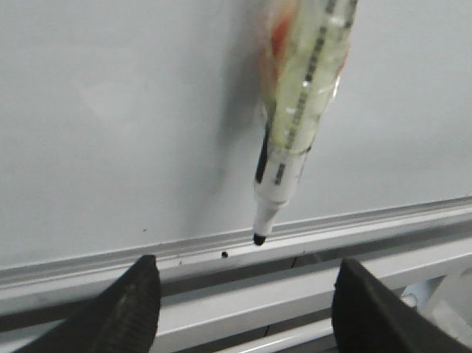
### For alignment with the marker, would you move the gripper left or right?
Right

### Please tell me the depth of the marker as seen from the camera. No need to be exact.
10 centimetres

